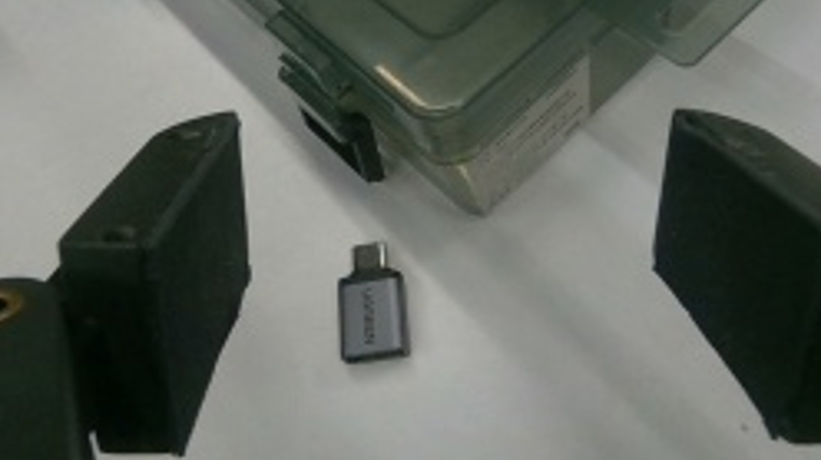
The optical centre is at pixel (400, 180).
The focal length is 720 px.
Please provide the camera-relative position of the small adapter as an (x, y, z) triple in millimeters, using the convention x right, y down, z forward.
(-6, 23, 159)
